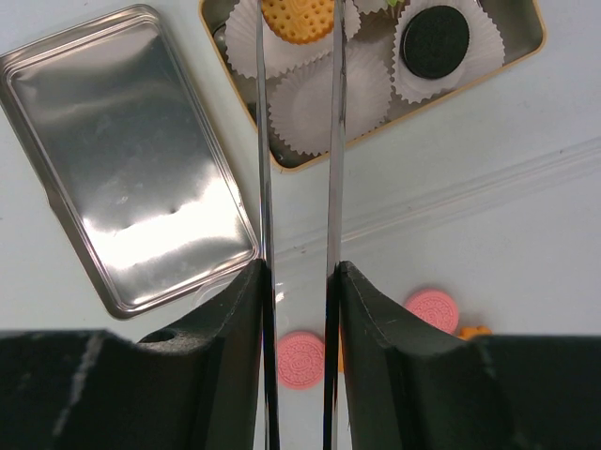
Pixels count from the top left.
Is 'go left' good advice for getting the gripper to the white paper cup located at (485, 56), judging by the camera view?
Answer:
no
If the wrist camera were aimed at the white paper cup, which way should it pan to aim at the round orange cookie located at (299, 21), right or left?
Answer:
left
